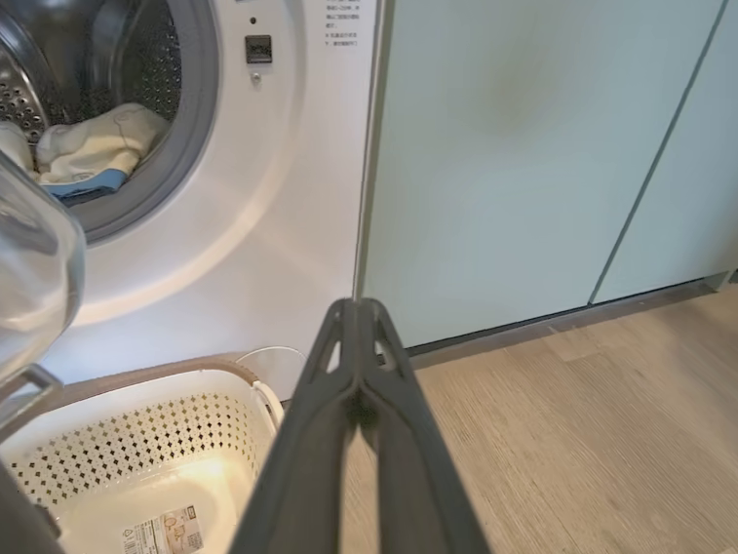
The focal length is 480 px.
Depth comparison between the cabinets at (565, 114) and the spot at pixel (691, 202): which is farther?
The spot at pixel (691, 202).
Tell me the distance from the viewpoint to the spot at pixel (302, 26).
Approximately 36.6cm.
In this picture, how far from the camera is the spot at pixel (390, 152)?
Approximately 47.2cm.
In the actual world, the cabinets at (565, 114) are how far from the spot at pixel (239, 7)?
Approximately 36.6cm.
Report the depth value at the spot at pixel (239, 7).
Approximately 35.5cm.
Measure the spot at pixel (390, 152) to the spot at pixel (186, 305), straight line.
Approximately 26.7cm.
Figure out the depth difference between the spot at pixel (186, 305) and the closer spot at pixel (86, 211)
Approximately 6.8cm.
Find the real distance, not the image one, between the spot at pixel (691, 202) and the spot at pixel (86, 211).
Approximately 83.4cm.
